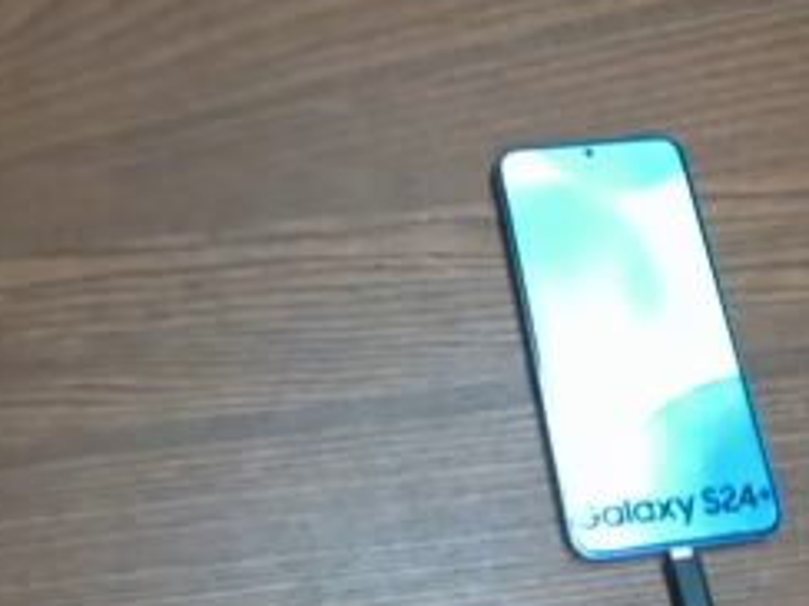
Query: I'd like to know the width of the phone at 638,375.
Result: 75 millimeters
Query: i need the depth for the phone at 638,375
Result: 386 millimeters
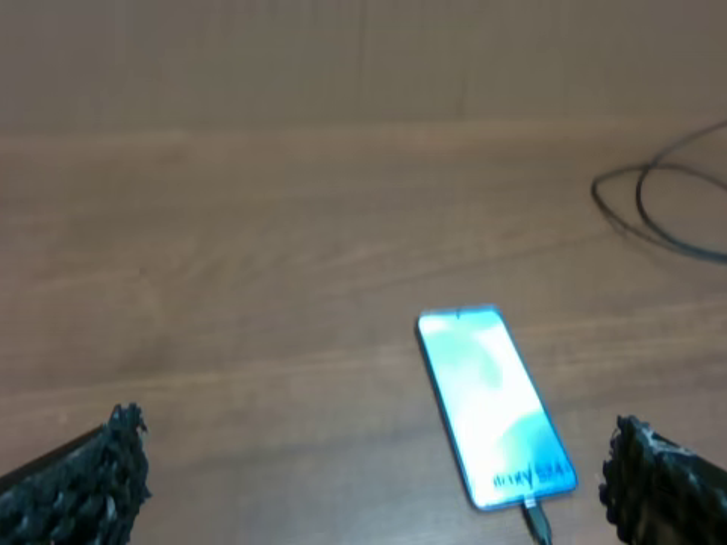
Query: i need the depth for the phone at 511,454
Result: 334 millimeters
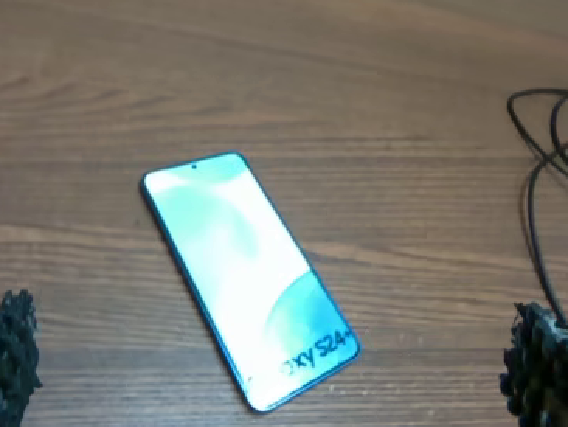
Query: i need the depth for the phone at 286,339
Result: 278 millimeters
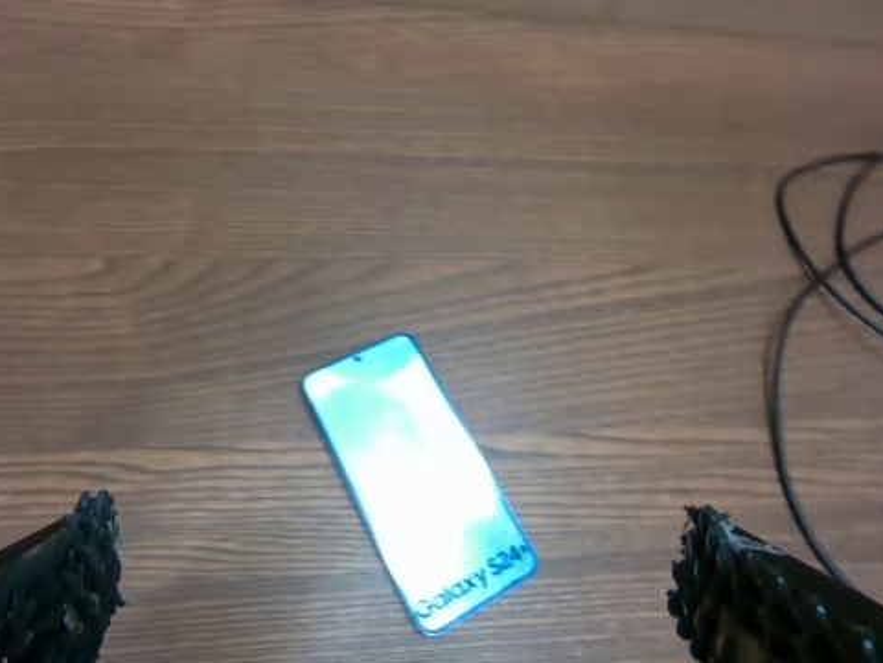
Query: i need the depth for the phone at 444,525
Result: 326 millimeters
